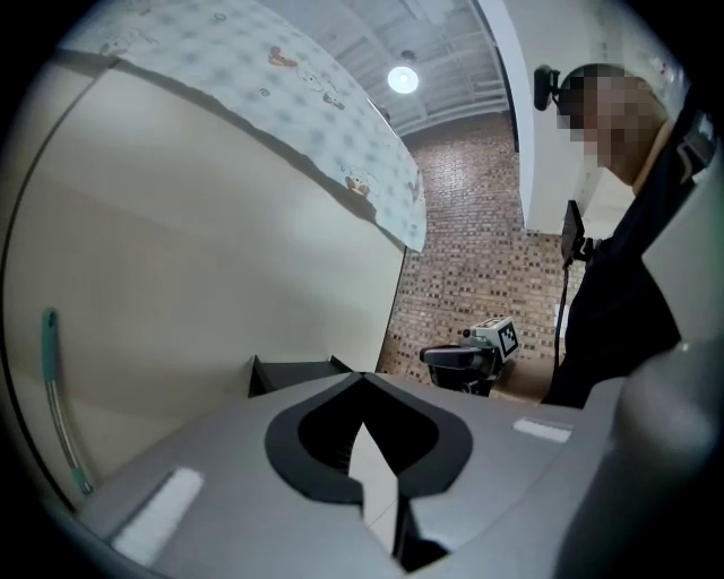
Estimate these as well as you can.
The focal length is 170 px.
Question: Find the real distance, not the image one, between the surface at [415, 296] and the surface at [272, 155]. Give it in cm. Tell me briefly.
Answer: Somewhere around 206.5 cm.

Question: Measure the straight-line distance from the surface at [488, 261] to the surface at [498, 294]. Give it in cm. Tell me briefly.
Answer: approx 39.5 cm

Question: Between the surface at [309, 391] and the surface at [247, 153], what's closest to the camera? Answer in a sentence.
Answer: It looks like the surface at [309, 391] is nearer.

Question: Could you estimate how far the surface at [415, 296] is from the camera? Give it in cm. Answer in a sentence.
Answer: It's roughly 209.4 cm from the lens.

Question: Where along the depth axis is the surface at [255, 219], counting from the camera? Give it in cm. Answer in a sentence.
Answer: The camera is 23.0 cm from the surface at [255, 219].

